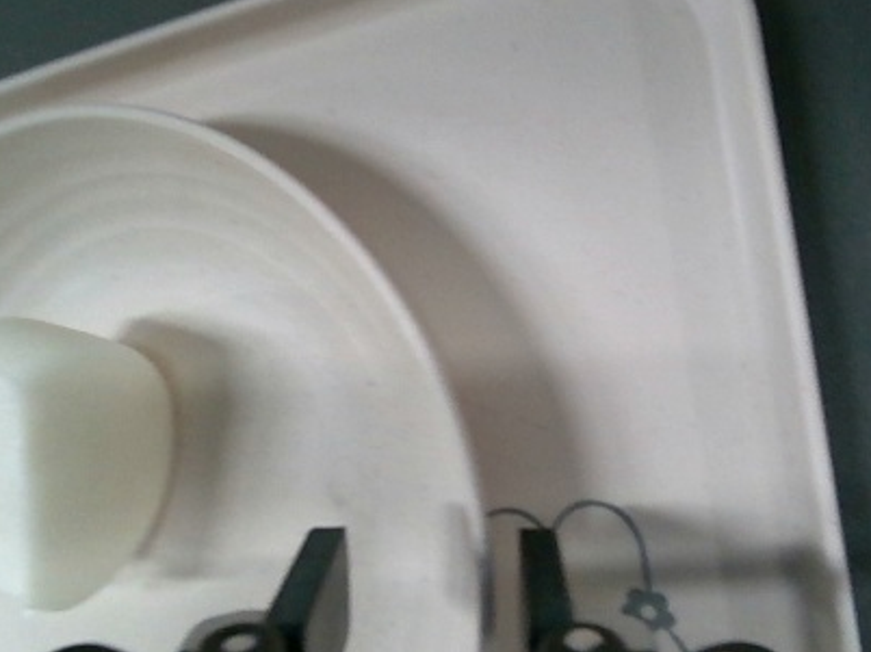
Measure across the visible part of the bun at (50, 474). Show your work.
Real span ≈ 6.0 cm
Endpoints: (50, 323), (50, 611)
Span in the image = 611 - 323 = 288 px
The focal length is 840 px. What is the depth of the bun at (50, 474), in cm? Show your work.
Depth = focal length × real span / span in the image = 840 × 6.0 / 288 = 17.5 cm
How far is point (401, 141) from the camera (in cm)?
18.2
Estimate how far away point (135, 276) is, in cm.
20.7
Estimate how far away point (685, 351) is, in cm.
16.0
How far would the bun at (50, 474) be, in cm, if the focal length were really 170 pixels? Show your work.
Depth = focal length × real span / span in the image = 170 × 6.0 / 288 = 3.5 cm
